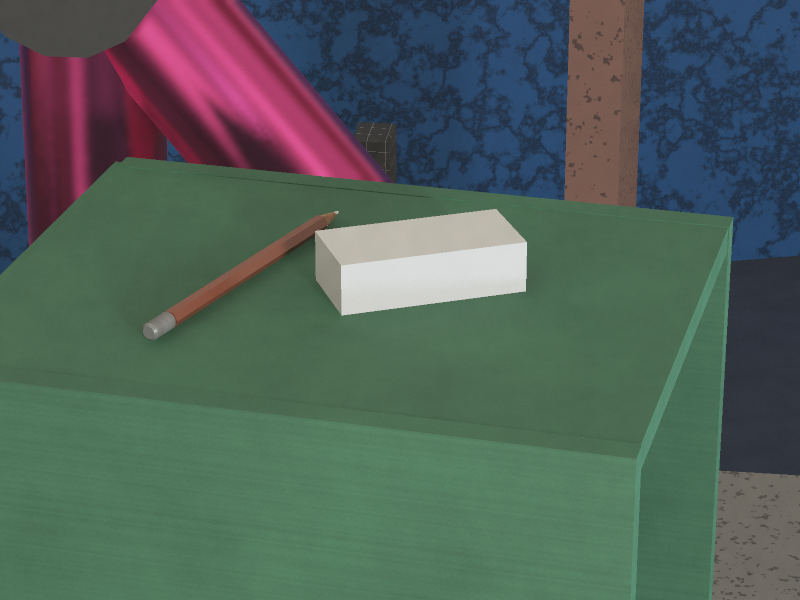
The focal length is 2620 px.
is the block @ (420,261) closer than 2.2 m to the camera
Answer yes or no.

Yes

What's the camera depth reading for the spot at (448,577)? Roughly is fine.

About 0.97 m

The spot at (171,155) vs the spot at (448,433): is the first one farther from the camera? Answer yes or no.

Yes

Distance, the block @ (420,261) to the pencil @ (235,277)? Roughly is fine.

About 0.08 m

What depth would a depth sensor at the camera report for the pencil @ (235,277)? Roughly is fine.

About 1.07 m

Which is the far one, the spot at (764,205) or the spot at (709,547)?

The spot at (764,205)

